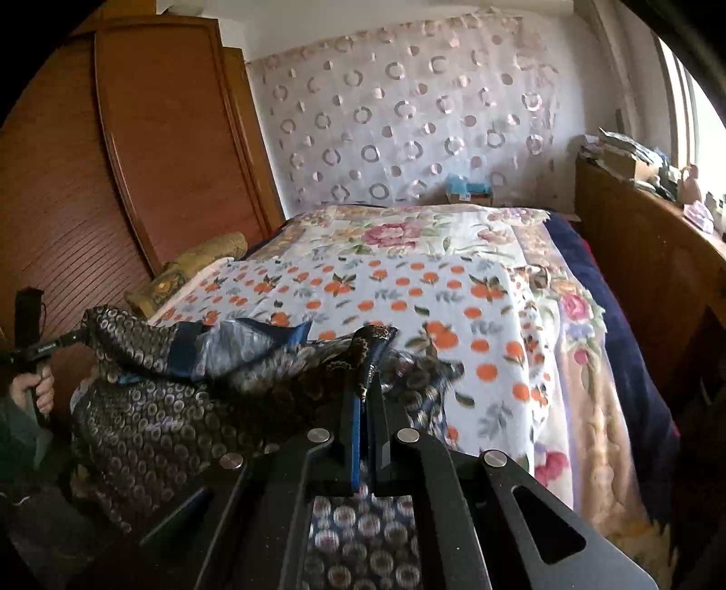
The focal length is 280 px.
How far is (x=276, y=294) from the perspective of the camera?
346mm

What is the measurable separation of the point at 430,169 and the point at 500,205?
56.2 centimetres

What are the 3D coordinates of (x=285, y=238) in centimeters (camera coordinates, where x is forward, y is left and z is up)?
(120.1, 34.3, 32.2)

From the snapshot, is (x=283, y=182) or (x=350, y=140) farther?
(x=283, y=182)

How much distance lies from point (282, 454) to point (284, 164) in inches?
96.95

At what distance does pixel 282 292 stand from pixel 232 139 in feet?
3.98

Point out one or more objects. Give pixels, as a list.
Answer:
- dark greenish sleeve [18,436]

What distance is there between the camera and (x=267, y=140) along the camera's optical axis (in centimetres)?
198.0

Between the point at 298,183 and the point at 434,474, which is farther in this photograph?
the point at 298,183

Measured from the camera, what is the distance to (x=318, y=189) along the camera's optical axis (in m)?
2.14

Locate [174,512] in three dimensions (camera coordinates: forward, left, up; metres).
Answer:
(0.043, 0.045, -0.048)

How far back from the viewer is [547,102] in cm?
119.1

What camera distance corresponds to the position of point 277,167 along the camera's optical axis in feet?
6.96

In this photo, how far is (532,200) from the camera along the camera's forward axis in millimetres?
1649

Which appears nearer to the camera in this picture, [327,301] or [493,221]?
[327,301]

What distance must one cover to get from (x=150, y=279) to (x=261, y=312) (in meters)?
0.83

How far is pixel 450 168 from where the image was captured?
175.1 centimetres

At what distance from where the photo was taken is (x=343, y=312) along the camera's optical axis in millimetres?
289
